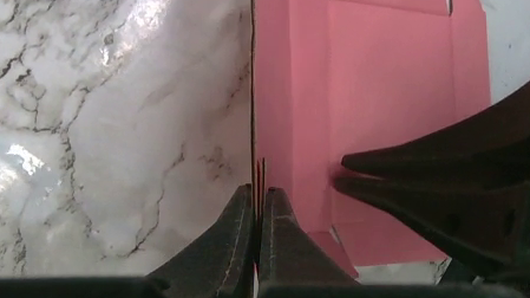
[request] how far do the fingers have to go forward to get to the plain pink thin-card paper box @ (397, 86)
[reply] 0.101 m.
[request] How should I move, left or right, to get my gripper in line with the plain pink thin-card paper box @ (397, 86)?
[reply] Right.
